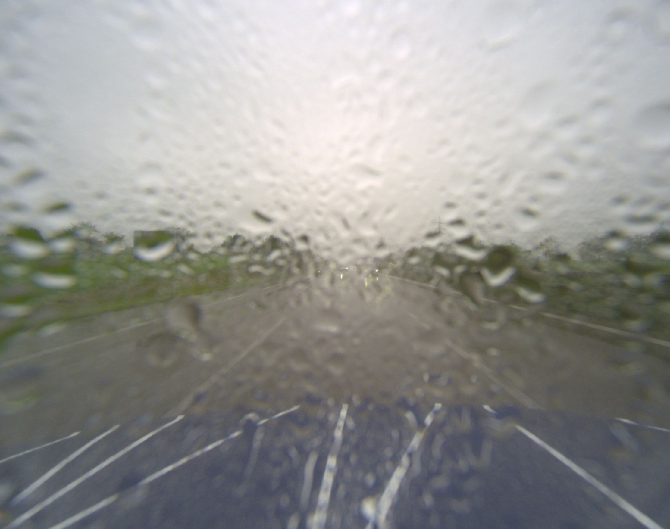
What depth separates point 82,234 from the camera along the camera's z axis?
5566cm

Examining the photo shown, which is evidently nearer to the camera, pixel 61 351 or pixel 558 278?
pixel 61 351

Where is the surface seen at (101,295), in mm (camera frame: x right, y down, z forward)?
(-12945, 1727, 15833)

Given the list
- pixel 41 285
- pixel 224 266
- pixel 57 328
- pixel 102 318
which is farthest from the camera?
pixel 224 266

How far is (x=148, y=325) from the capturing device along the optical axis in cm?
848

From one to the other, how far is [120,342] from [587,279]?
1260 centimetres

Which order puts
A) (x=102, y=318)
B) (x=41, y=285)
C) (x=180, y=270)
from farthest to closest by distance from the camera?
(x=180, y=270) > (x=41, y=285) > (x=102, y=318)

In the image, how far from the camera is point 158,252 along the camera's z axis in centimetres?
1835

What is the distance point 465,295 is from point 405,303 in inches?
206

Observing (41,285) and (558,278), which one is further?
(41,285)

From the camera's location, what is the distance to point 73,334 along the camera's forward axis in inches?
300

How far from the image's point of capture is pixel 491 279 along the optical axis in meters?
13.5

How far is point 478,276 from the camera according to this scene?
48.5 ft

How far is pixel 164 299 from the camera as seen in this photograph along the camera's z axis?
14.8 metres

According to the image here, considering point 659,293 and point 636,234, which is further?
point 636,234

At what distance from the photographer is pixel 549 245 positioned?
75005mm

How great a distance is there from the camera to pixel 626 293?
6922mm

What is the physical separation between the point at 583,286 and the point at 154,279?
25314 mm

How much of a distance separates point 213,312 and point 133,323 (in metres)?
2.40

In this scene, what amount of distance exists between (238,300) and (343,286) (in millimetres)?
12174

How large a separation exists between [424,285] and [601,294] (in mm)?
12188

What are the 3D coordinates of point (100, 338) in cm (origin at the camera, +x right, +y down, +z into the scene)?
(-589, 186, 715)

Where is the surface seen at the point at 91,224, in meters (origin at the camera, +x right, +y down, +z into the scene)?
(-47.91, -7.77, 56.24)
